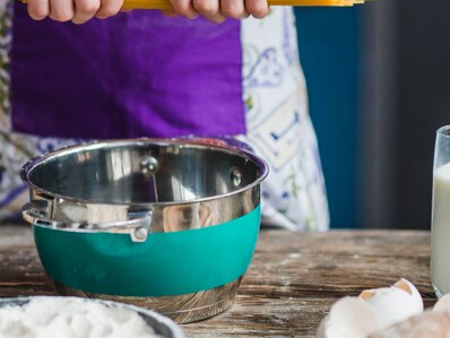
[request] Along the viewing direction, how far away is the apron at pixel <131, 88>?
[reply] Approximately 137.3 centimeters.
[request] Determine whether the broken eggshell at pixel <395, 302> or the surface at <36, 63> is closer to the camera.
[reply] It looks like the broken eggshell at pixel <395, 302> is nearer.
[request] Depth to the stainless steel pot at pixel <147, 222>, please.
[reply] Estimated at 103.9 centimeters.
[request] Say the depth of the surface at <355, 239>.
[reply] Its depth is about 125.4 centimeters.
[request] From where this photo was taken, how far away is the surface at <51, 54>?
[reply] Somewhere near 138.1 centimeters.
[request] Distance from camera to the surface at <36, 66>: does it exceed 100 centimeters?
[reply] Yes
